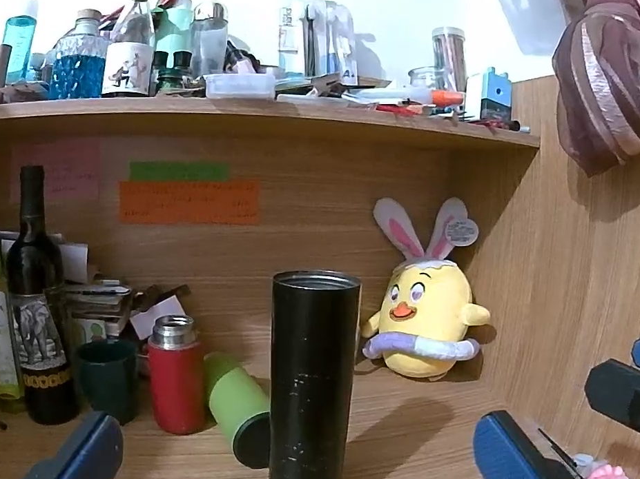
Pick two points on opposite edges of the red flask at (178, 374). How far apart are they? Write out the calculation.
True size ≈ 5.9 cm
Endpoints: (150, 377), (204, 372)
Apparent size = √((204 − 150)² + (377 − 372)²) = 54 px
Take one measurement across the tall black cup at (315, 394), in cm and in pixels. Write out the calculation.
True size ≈ 5.9 cm
Endpoints: (271, 394), (351, 395)
Apparent size = √((351 − 271)² + (395 − 394)²) = 80 px
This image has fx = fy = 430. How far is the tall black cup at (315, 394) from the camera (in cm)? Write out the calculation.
Depth = focal length × true size ÷ apparent size = 430 × 5.9 ÷ 80 = 31.7 cm
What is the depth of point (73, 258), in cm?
45.7
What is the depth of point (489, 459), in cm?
9.8
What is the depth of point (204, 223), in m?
0.604
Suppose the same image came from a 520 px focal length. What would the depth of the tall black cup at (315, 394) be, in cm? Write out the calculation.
Depth = focal length × true size ÷ apparent size = 520 × 5.9 ÷ 80 = 38.4 cm
